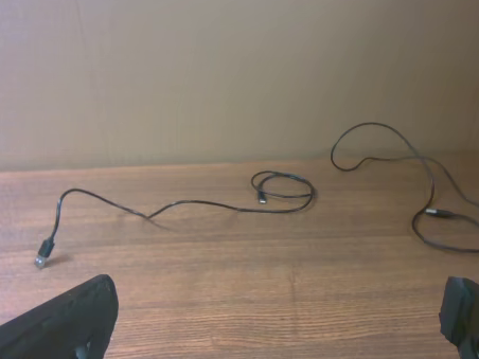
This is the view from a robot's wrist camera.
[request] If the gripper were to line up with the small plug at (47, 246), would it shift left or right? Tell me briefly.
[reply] Left for the small plug at (47, 246).
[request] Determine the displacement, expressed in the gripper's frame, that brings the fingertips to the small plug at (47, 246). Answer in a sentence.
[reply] It's 26.8 cm to the left, 16.7 cm down and 23.6 cm forward.
